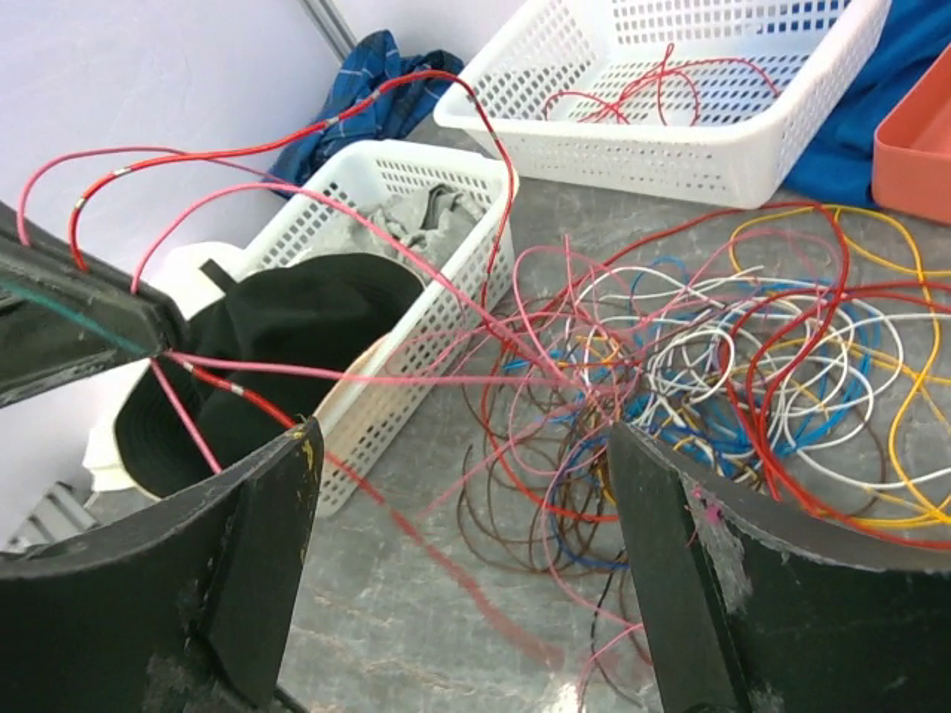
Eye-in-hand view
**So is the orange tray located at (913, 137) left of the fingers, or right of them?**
Right.

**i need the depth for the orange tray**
40.6 centimeters.

